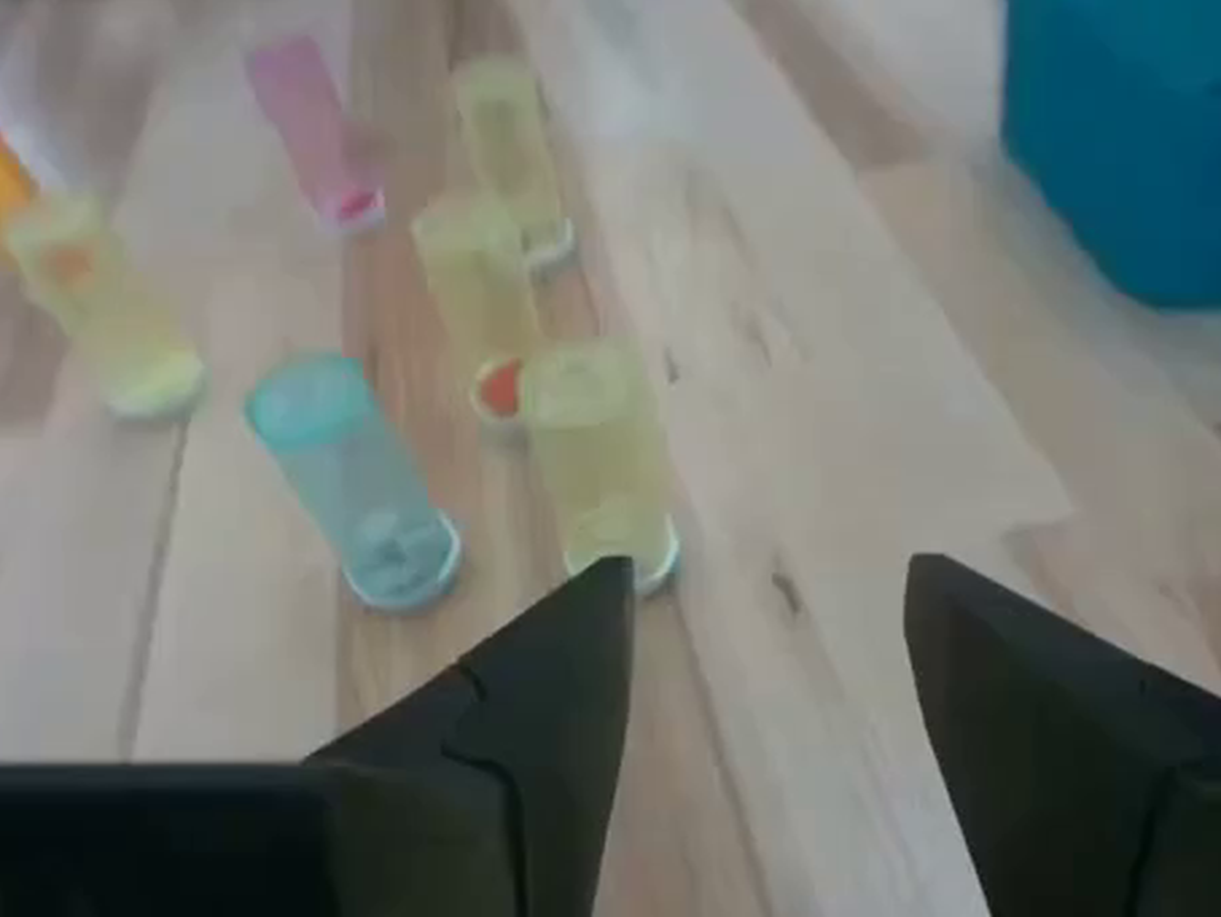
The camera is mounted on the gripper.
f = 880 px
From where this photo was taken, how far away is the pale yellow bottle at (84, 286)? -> 8.6 inches
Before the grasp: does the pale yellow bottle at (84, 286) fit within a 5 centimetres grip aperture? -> Yes
